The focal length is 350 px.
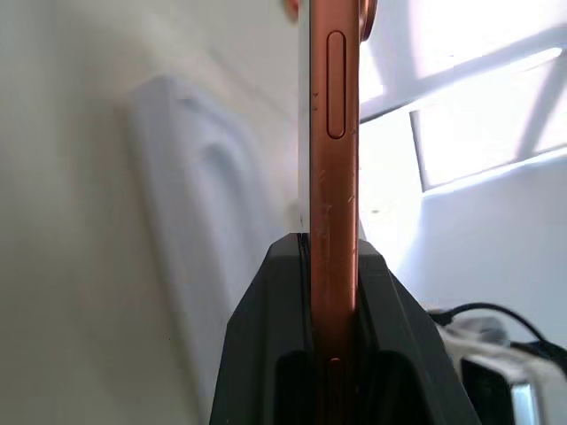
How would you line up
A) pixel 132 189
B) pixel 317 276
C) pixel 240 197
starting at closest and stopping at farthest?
pixel 317 276
pixel 132 189
pixel 240 197

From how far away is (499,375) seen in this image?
0.172 metres

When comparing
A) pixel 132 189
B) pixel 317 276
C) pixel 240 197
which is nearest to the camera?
pixel 317 276

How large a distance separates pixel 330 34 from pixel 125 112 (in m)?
0.138

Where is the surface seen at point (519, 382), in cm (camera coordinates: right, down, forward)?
(11.5, 8.2, 16.8)

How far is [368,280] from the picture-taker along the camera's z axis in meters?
0.070

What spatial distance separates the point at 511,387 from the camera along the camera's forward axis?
0.546 ft

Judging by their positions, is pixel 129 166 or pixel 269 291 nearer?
pixel 269 291

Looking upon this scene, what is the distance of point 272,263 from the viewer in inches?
2.92

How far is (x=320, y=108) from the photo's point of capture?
0.065 m

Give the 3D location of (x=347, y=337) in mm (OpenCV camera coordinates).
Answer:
(12, 23, 64)

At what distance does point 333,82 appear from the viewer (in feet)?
0.212

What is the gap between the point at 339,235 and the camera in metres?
0.063

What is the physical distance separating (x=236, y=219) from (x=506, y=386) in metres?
0.176

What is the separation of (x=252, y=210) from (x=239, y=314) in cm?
19.8

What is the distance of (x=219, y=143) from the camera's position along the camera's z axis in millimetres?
244

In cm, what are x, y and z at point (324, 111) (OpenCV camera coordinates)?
(0.8, -1.9, 6.5)

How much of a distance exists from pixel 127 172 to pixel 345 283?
133 mm

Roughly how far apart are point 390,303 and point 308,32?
54 millimetres

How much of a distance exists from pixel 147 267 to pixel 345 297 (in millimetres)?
116

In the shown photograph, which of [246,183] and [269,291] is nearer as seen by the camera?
[269,291]

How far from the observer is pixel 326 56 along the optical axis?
0.214ft

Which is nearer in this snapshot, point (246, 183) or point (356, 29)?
point (356, 29)
